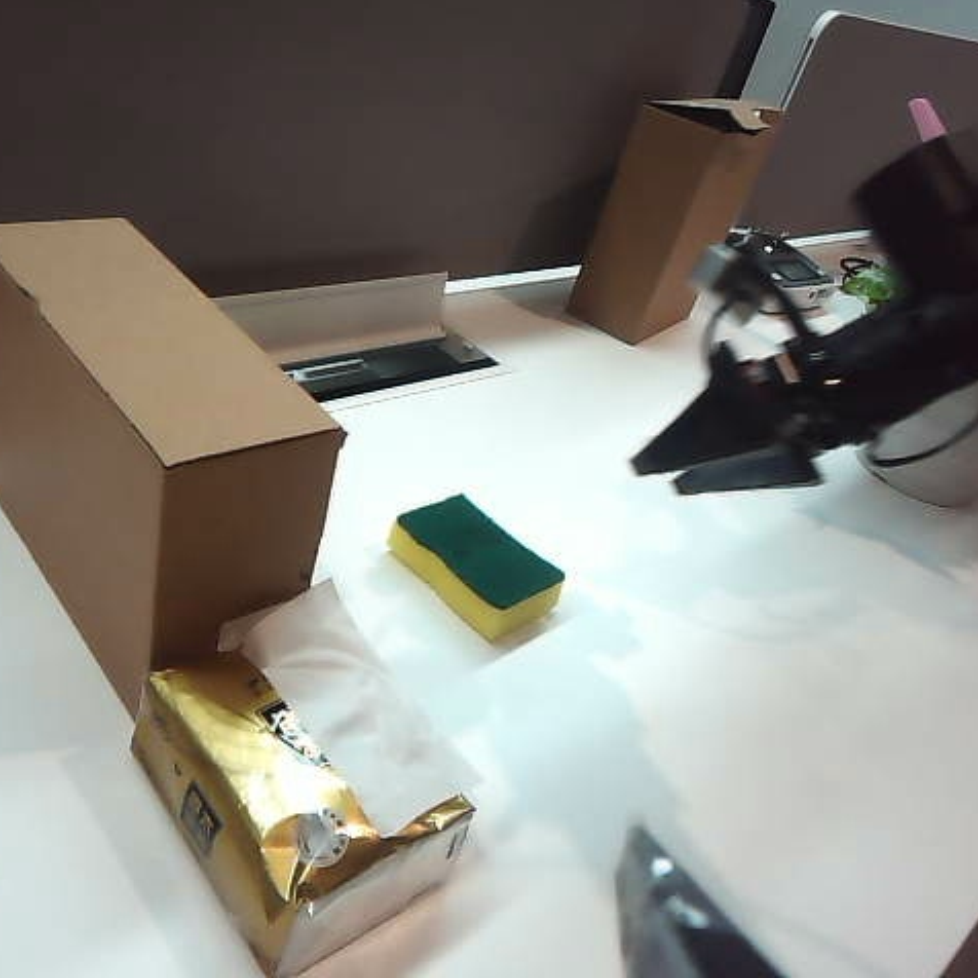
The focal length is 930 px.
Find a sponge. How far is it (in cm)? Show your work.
Pixel: (498, 586)
Edges: (408, 512), (538, 616)
Apparent size = √((538 - 408)² + (616 - 512)²) = 166 px
Actual size ≈ 11.1 cm
Depth = focal length · actual size / apparent size = 930 · 11.1 / 166 = 62.2 cm
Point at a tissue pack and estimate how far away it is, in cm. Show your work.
Pixel: (284, 839)
Edges: (228, 654), (385, 917)
Apparent size = √((385 - 228)² + (917 - 654)²) = 306 px
Actual size ≈ 13.7 cm
Depth = focal length · actual size / apparent size = 930 · 13.7 / 306 = 41.6 cm
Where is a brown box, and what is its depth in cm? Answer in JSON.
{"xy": [155, 463], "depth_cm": 38.2}
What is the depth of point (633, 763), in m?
0.537
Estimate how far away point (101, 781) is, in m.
0.448
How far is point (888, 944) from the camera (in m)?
0.477
